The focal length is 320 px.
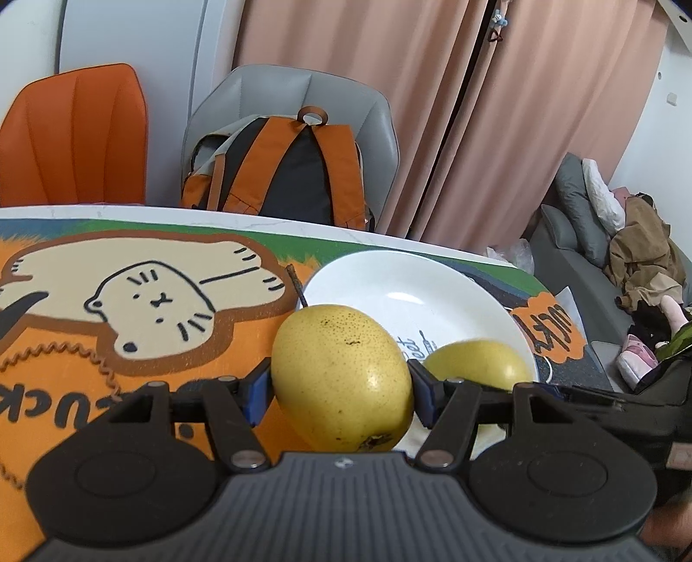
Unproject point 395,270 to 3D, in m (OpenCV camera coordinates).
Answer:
(0.050, -0.016, 0.297)

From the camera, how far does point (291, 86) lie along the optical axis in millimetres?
624

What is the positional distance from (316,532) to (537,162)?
196.3 cm

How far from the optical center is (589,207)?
1484mm

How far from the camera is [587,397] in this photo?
6.50 inches

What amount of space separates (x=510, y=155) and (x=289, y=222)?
5.022 ft

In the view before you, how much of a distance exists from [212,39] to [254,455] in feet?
3.085

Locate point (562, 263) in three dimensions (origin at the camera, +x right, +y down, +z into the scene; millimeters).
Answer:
(1240, -135, 1500)

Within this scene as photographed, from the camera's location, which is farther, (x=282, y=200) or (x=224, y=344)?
(x=282, y=200)

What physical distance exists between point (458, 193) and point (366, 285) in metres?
1.462

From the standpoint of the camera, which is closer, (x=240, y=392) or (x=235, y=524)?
(x=235, y=524)

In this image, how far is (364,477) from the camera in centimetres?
5.4

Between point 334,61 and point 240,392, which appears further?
point 334,61

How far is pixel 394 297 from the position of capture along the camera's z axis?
0.292 m

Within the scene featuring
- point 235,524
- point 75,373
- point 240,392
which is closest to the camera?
point 235,524

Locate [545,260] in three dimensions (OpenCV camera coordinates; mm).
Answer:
(1210, -161, 1635)

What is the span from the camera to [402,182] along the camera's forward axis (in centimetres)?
146.4

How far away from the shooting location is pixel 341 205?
576 millimetres

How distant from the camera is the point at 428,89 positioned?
1163 millimetres

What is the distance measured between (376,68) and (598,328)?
1574mm

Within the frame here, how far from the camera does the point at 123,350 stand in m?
0.194

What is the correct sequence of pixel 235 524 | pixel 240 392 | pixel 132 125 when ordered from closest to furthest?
pixel 235 524 < pixel 240 392 < pixel 132 125

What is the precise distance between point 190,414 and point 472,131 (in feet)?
5.198
